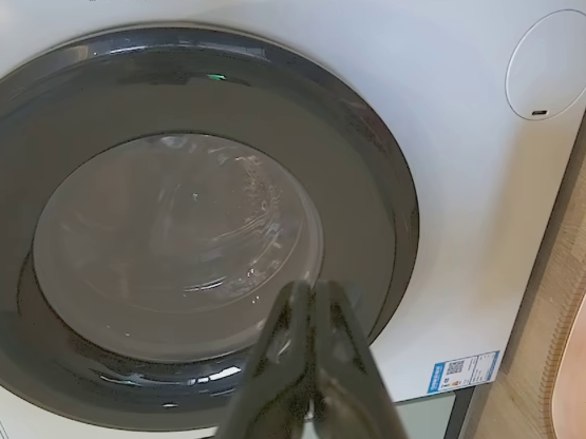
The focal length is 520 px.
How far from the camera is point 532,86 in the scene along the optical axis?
0.54 metres

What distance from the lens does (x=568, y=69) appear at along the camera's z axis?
54.3 centimetres

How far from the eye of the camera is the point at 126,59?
0.40 metres

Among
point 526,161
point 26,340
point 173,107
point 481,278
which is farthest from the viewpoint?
point 481,278

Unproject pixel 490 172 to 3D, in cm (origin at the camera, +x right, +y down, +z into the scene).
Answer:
(22.4, -5.3, 58.8)

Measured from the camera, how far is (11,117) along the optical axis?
1.356ft

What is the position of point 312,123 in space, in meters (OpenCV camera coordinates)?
(0.016, -0.086, 0.471)

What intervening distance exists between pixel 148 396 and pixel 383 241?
13.08 inches

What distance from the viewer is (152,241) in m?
0.56

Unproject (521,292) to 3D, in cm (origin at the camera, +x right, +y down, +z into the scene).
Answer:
(31.4, 10.2, 71.3)

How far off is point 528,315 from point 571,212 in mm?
183

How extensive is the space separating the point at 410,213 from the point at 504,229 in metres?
0.17

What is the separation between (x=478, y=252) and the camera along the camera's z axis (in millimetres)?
649

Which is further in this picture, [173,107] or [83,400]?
[83,400]

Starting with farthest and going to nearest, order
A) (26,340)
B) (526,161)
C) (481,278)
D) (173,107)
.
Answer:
(481,278) > (526,161) > (26,340) > (173,107)

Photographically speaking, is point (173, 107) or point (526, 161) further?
point (526, 161)

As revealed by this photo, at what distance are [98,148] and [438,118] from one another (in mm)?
333

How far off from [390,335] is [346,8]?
42.2 centimetres

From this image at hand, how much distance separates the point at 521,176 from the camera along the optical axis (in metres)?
0.60

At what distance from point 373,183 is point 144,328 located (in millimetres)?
313

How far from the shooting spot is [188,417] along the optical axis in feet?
2.10

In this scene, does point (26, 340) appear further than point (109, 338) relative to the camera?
No

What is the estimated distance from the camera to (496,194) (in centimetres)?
60.7
